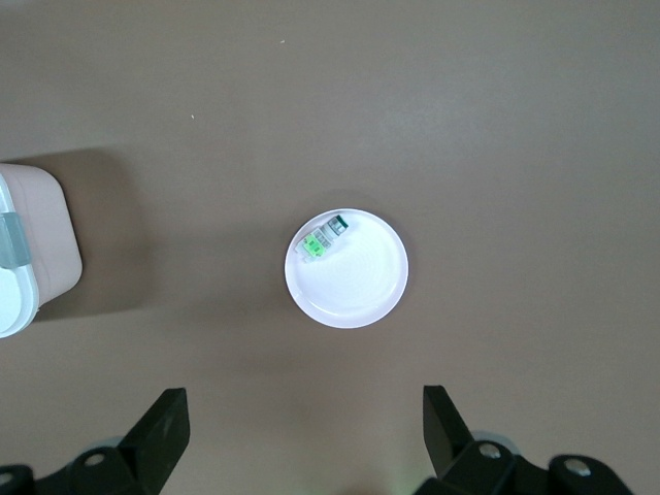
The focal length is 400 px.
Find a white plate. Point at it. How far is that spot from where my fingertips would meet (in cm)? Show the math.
Where the fingertips would meet: at (305, 394), depth ≈ 16.4 cm
White plate: at (347, 289), depth ≈ 61.9 cm
Forward = object depth − fingertip depth = 61.9 − 16.4 = 45.5 cm
Right of the fingertips ≈ 3.4 cm
Down from the fingertips ≈ 0.2 cm
Distance = √(forward² + right² + down²) = √(45.5² + 3.4² + 0.2²) = 45.6 cm
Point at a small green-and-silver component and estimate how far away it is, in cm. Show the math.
Position in the image: (320, 239)
Opposite edges: (304, 256), (342, 218)
Size in the image = √((342 − 304)² + (256 − 218)²) = 54 px
True size ≈ 7.9 cm
Depth = focal length × true size ÷ size in the image = 400 × 7.9 ÷ 54 = 58.5 cm
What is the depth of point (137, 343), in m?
0.657
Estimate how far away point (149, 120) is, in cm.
58.5
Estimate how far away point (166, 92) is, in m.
0.576
